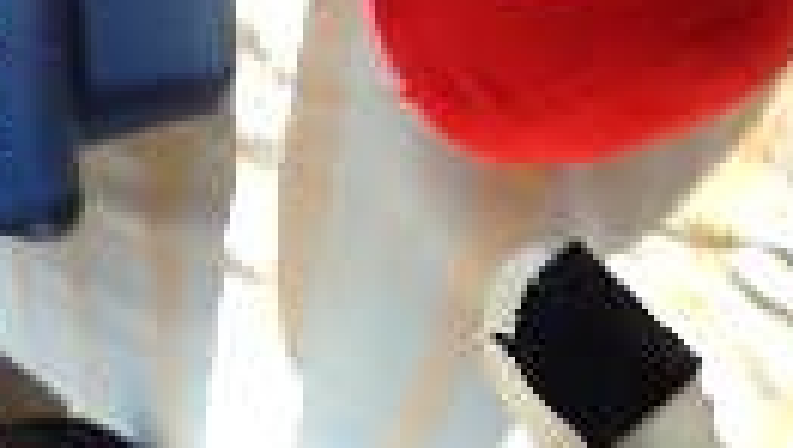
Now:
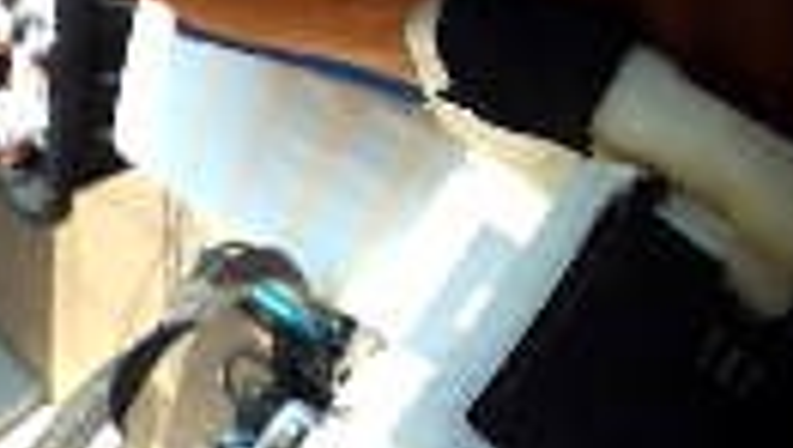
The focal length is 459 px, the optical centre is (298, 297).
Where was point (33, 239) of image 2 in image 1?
hidden
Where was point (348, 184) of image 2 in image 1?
[117, 327]
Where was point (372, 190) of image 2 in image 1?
[143, 332]
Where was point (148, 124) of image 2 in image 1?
out of view
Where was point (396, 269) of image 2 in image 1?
[219, 440]
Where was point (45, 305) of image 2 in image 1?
hidden
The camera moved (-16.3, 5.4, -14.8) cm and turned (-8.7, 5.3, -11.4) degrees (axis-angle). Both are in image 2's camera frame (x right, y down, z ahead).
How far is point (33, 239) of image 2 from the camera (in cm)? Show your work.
In image 1: hidden, so can't triangulate
Depth ≈ 227.3 cm
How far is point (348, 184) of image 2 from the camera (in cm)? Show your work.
In image 1: (117, 327)
Lens distortion: small
Without the rotation = (117, 327) rotated by (8.7, -5.3, 11.4) degrees = (69, 215)
Parallax in x = 69 − 348 = -279 px
Pixels from centre = 69 − 298 = -229 px
Depth = (focal length × move right − pixels from centre × move ahead) ÷ parallax = (459 × (-16.3) − (-229) × (-14.8)) ÷ (-279) = (-7481.7 − 3389.2) ÷ (-279) = -10870.9 ÷ (-279) = 39.0 cm
